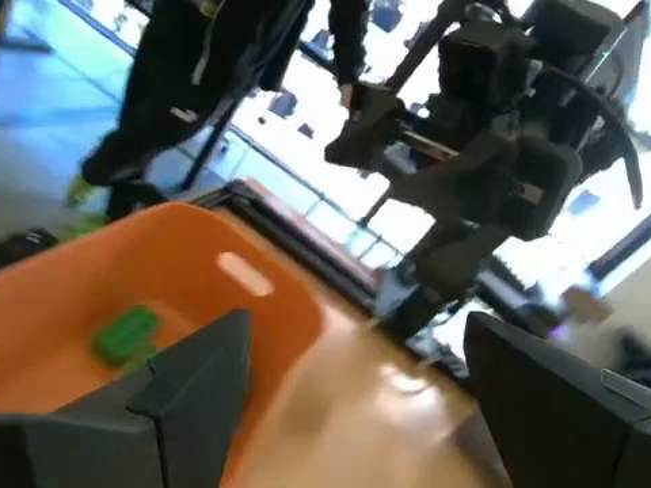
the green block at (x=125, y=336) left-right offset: 16.7 cm left
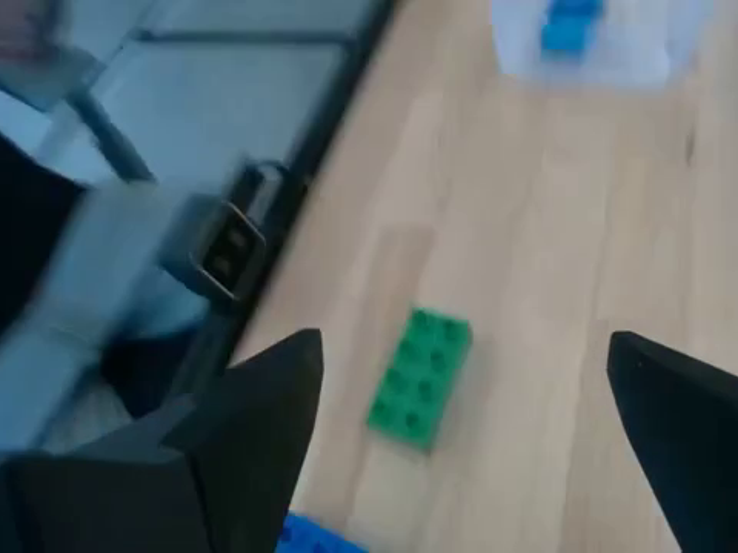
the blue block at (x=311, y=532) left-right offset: 5.6 cm left
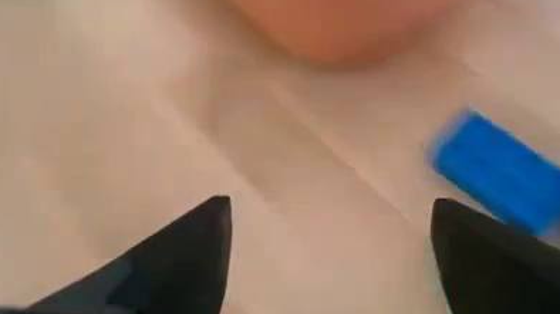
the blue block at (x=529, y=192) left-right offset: 10.1 cm right
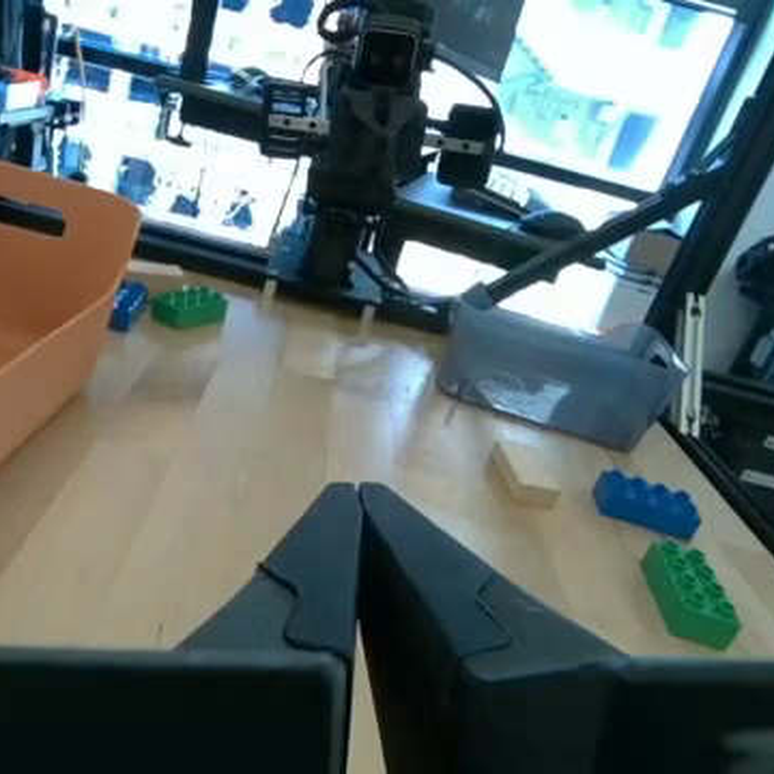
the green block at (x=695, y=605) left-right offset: 21.1 cm right
